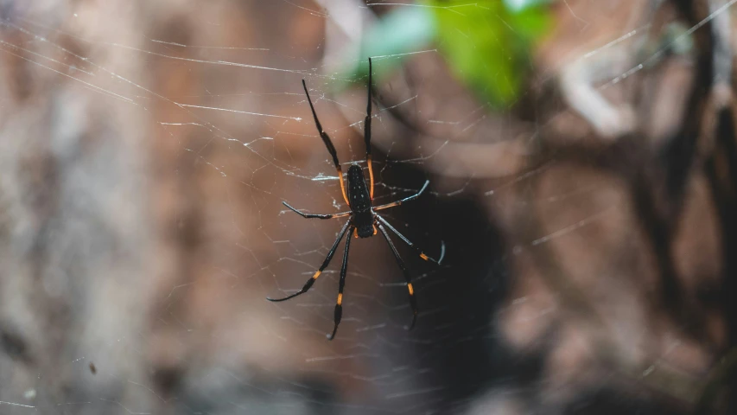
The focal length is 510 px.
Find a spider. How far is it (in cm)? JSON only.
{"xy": [359, 216], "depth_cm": 17.3}
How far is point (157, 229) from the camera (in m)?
0.209
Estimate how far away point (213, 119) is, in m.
0.193
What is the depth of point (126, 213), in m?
0.208
